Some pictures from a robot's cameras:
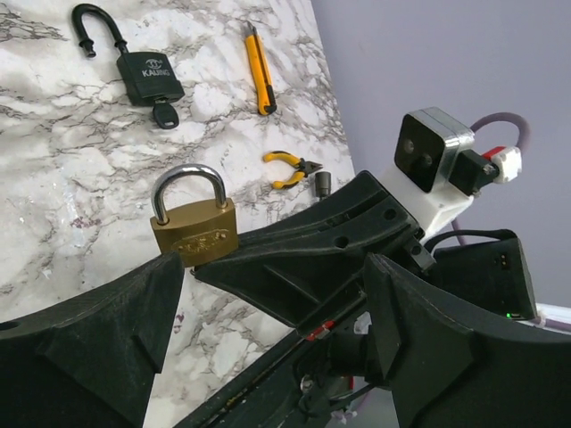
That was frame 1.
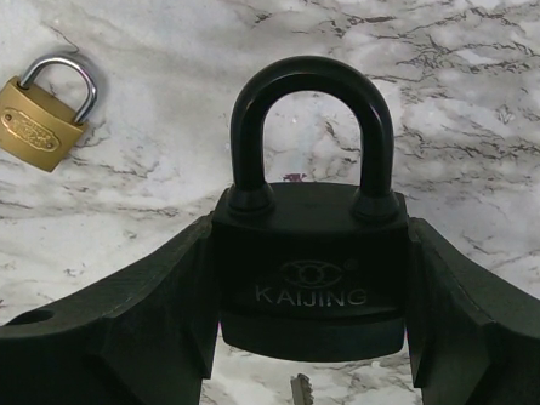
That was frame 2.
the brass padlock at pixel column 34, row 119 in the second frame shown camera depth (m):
0.213
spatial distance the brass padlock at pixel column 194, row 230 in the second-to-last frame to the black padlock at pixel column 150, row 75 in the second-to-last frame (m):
0.261
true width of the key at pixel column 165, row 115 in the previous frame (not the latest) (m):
0.025
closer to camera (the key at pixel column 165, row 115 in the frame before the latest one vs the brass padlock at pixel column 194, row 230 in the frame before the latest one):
brass padlock
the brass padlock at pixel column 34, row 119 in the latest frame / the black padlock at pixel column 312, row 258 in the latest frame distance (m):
0.163
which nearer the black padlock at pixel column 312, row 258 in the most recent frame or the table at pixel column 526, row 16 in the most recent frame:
black padlock
